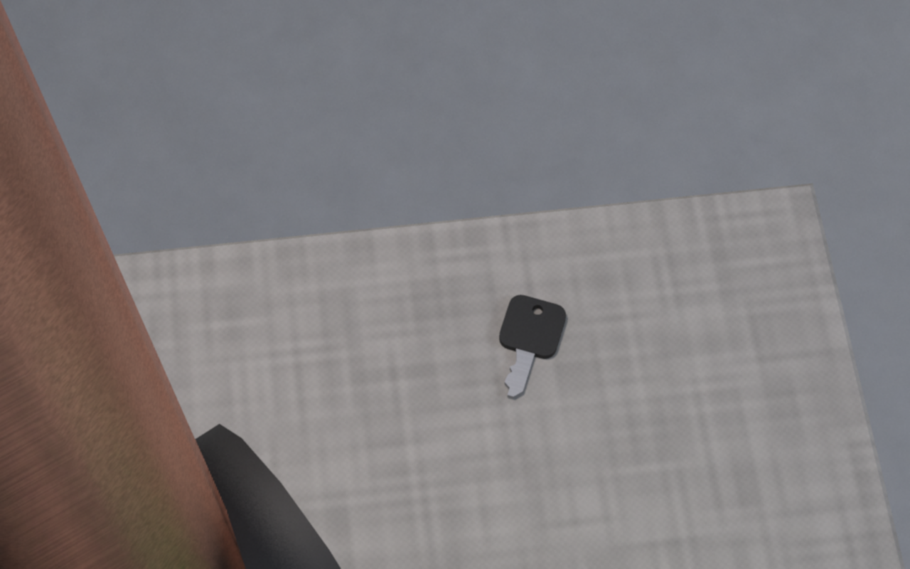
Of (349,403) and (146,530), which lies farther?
(349,403)

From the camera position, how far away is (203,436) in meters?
0.55

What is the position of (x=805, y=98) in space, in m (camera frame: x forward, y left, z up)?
(1.775, -0.321, 0.170)

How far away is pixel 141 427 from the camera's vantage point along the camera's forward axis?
431 mm

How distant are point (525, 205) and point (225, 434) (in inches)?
46.98

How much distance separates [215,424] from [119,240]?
1.02 meters

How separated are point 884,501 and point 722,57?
1145mm

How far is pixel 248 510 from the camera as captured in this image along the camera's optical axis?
1.672 ft

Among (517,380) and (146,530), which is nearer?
(146,530)

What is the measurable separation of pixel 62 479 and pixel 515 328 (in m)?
0.32

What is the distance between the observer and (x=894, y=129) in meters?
1.76

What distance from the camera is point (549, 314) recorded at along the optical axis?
71.7 cm

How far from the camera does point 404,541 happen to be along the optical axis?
0.68 meters

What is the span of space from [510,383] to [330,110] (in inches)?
42.61

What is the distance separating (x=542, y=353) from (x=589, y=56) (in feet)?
3.65

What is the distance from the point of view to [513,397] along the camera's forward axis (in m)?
0.70

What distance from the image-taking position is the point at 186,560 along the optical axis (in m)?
0.46

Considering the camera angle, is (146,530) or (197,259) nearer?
(146,530)

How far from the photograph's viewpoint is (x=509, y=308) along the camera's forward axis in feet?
2.35

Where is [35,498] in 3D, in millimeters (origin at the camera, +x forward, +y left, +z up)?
(414, 90, -46)

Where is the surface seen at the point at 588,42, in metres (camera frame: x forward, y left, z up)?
(1.799, -0.123, 0.224)
